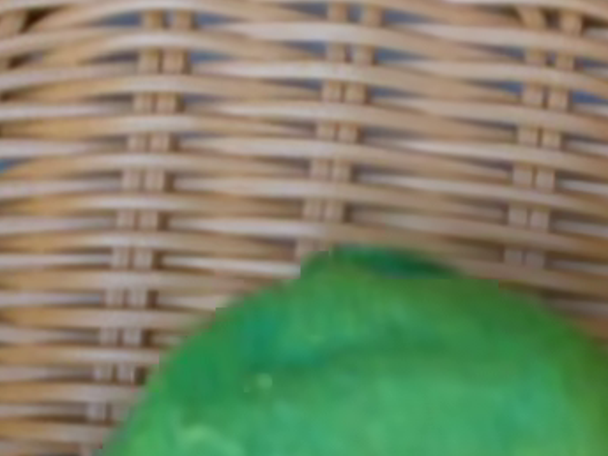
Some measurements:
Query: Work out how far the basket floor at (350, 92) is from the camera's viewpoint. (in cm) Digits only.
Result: 17.1
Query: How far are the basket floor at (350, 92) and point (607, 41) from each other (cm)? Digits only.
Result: 4.1
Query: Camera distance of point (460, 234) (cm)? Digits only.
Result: 16.7
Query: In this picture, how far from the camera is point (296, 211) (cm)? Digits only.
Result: 17.2
